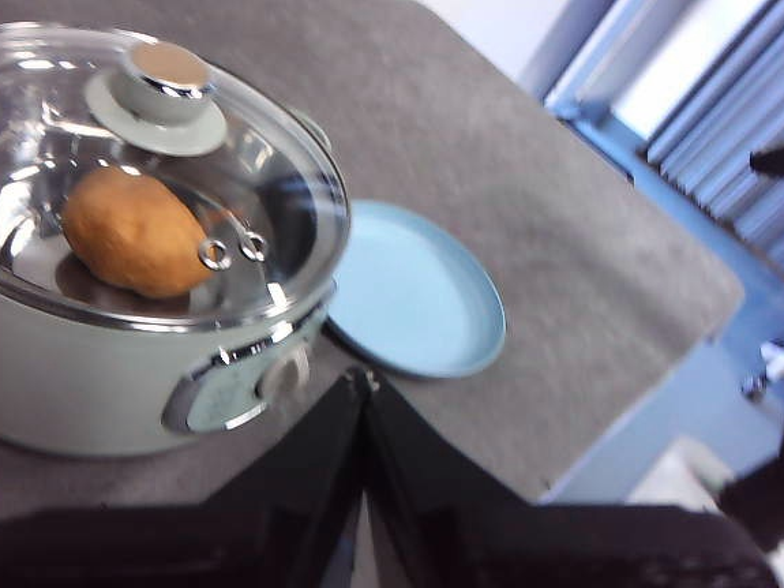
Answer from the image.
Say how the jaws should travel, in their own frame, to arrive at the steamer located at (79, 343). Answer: left by 0.121 m; down by 0.054 m; forward by 0.122 m
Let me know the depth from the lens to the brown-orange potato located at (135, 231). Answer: about 0.345 m
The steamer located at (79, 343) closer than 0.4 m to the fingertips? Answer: yes
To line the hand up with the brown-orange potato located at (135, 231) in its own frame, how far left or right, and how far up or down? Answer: left by 0.126 m; down by 0.033 m
